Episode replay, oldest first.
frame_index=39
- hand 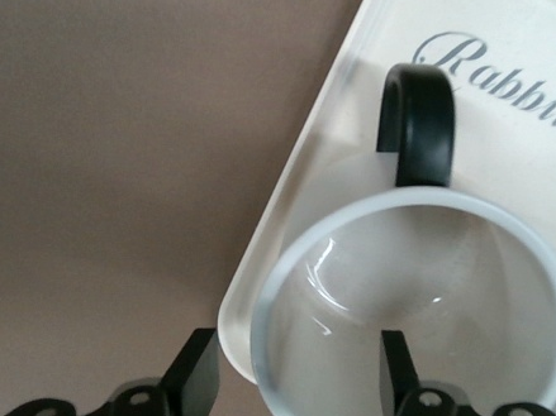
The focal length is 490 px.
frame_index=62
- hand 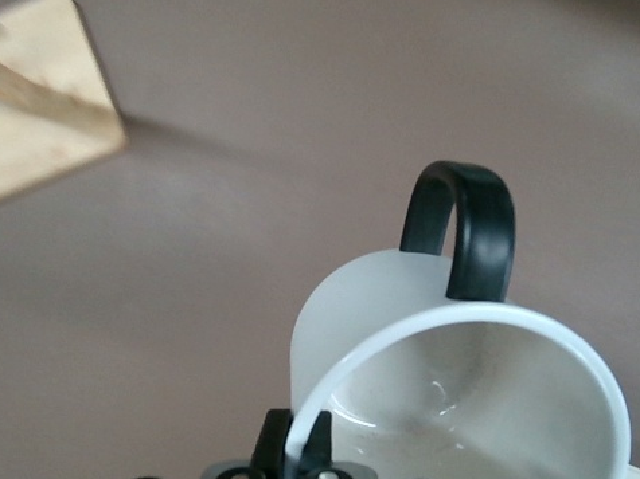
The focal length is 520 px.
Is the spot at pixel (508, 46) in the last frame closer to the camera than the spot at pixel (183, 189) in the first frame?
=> no
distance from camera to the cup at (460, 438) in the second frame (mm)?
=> 206 mm
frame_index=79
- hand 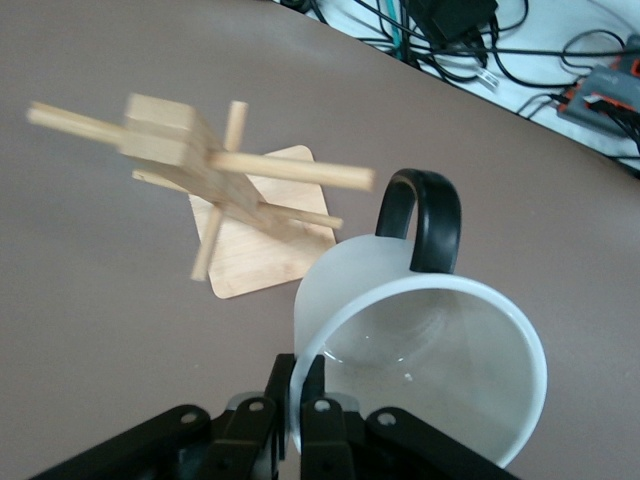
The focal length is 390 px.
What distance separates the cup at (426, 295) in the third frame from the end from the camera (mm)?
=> 227 mm
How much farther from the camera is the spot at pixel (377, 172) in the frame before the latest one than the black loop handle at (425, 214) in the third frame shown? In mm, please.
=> 358 mm
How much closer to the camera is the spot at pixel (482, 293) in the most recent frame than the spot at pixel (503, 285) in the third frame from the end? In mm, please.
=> 42 mm
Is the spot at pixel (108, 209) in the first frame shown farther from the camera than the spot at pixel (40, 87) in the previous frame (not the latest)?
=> no
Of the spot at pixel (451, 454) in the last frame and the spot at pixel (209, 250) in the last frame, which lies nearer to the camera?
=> the spot at pixel (451, 454) in the last frame
